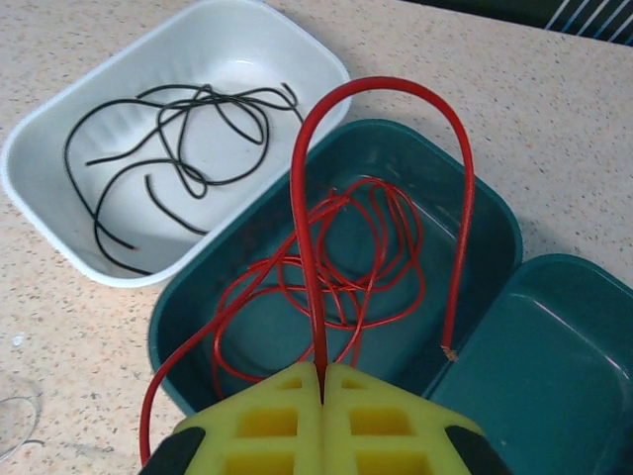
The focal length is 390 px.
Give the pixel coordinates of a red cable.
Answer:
[381,83]

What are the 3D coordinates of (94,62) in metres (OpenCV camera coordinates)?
(-0.215, -0.172, 0.369)

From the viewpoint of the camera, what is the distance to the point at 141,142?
1.106 ft

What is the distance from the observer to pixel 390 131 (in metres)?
0.292

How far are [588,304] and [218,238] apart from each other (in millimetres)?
272

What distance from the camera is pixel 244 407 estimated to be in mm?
71

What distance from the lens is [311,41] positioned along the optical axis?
314mm

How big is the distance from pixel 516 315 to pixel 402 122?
201 mm

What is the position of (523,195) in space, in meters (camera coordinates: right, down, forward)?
(0.190, -0.042, 0.355)

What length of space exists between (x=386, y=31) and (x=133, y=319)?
37.2 cm

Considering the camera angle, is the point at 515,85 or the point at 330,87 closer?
the point at 330,87

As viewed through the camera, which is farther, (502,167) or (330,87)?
(502,167)

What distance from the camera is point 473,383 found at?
29.1 cm

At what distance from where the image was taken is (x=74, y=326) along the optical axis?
29.0cm

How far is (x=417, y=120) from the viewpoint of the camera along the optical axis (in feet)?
1.225

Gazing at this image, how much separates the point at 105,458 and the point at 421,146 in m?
0.315

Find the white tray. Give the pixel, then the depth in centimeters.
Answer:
[237, 49], 35.6 centimeters

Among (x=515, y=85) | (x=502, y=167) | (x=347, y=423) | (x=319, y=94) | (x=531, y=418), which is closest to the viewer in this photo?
(x=347, y=423)

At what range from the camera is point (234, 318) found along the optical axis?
295 millimetres
